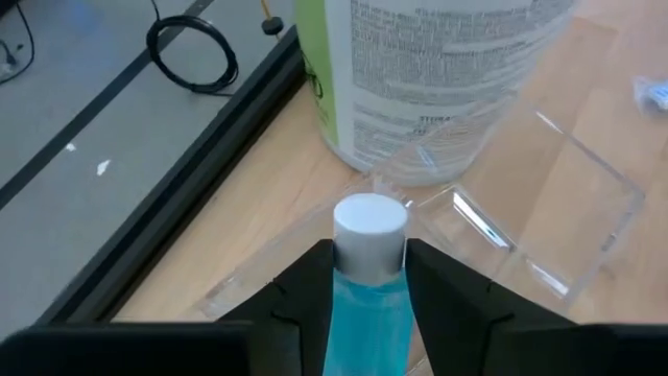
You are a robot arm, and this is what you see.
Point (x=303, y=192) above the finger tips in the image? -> yes
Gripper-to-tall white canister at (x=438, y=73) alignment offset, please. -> right 0.9 in and up 2.1 in
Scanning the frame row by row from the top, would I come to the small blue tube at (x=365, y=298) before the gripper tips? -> no
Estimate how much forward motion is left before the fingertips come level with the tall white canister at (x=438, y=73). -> approx. 0.6 in
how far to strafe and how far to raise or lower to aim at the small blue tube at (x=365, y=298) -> left 0.0 in and down 0.6 in
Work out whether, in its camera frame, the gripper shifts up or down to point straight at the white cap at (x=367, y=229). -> up
